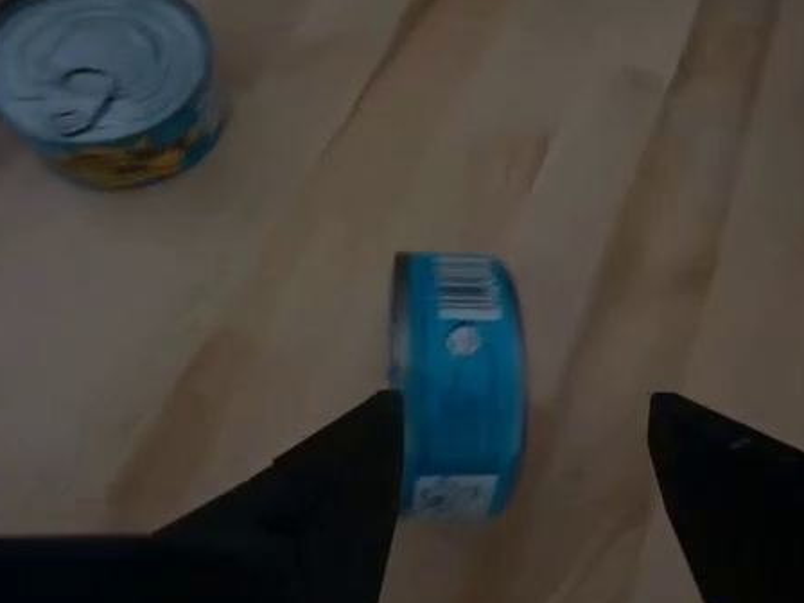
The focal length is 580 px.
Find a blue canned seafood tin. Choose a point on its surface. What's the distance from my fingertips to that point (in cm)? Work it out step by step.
Where the fingertips would meet: at (535, 423), depth ≈ 11.0 cm
Blue canned seafood tin: at (460, 379), depth ≈ 15.0 cm
Ahead = object depth − fingertip depth = 15.0 − 11.0 = 4.0 cm
Right of the fingertips ≈ -1.6 cm
Down from the fingertips ≈ -0.4 cm
Total distance = √(ahead² + right² + down²) = √(4.0² + (-1.6)² + (-0.4)²) = 4.3 cm
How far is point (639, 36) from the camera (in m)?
0.31
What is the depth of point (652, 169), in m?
0.28
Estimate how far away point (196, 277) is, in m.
0.23
